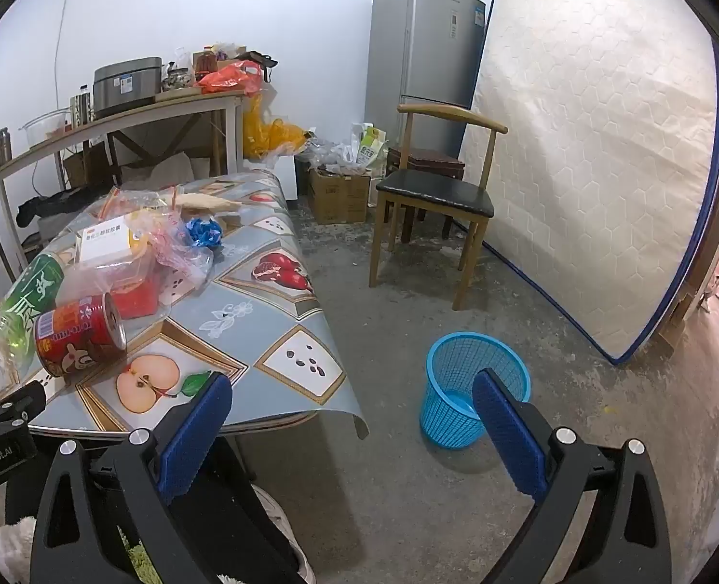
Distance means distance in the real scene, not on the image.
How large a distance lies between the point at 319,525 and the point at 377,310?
0.743m

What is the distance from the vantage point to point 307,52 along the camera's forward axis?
63.37 inches

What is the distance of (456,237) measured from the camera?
165.0cm

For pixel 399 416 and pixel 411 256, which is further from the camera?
pixel 411 256

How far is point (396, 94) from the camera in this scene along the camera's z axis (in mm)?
1545

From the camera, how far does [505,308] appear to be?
1.143 m

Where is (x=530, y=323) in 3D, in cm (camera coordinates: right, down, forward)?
(70.8, 12.9, 107.8)

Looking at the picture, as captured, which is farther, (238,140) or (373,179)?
(373,179)

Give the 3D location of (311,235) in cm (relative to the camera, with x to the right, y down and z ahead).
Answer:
(-24.7, -29.6, 151.2)

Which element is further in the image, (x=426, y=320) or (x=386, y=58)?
(x=386, y=58)

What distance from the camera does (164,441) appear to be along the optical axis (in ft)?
0.198

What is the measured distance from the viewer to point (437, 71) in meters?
1.412

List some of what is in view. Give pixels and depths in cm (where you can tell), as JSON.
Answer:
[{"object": "blue mesh plastic waste basket", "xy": [464, 360]}, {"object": "concrete floor", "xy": [592, 404], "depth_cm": 74.5}]

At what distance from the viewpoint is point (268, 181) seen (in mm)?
707

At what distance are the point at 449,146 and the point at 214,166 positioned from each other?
1.442 meters

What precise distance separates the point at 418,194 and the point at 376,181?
2.714ft

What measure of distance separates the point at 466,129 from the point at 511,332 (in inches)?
51.35

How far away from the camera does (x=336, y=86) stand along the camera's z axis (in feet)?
6.054
